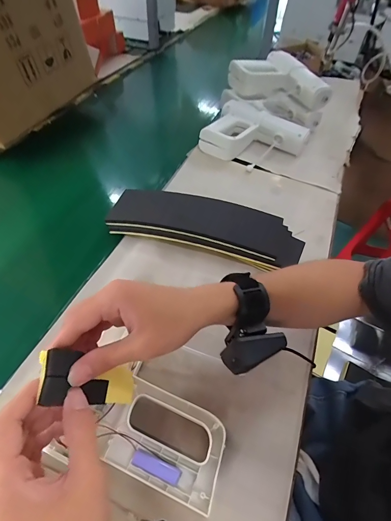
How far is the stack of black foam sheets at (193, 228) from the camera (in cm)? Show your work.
Endpoints: (114, 204), (302, 249)
Real span ≈ 34.6 cm
Span in the image = √((302 - 114)² + (249 - 204)²) = 193 px
Focal length ≈ 310 px
Depth = focal length × real span / span in the image = 310 × 34.6 / 193 = 55.6 cm
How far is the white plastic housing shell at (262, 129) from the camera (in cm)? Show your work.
Endpoints: (215, 121), (297, 155)
Real span ≈ 20.7 cm
Span in the image = √((297 - 215)² + (155 - 121)²) = 89 px
Depth = focal length × real span / span in the image = 310 × 20.7 / 89 = 72.1 cm
